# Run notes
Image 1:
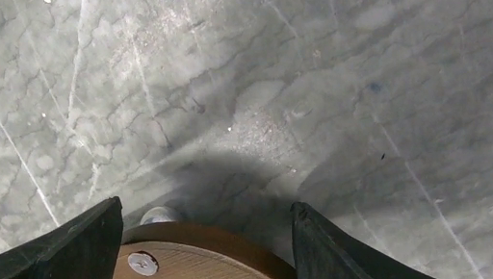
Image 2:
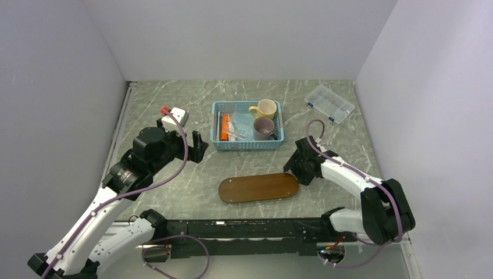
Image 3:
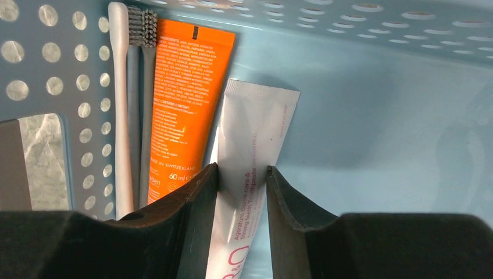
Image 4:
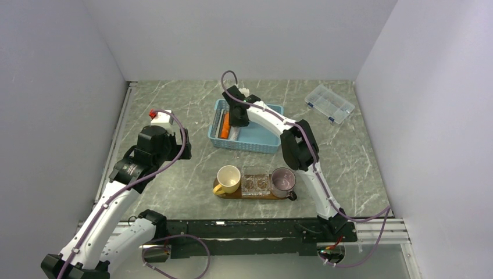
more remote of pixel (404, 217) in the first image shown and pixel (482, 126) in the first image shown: pixel (404, 217) in the first image shown
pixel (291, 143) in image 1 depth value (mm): 138
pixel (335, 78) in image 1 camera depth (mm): 124
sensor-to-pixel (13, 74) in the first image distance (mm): 154
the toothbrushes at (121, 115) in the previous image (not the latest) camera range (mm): 145
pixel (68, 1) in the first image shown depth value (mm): 132
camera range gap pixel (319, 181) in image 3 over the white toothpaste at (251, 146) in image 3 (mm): 30
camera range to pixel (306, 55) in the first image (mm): 122
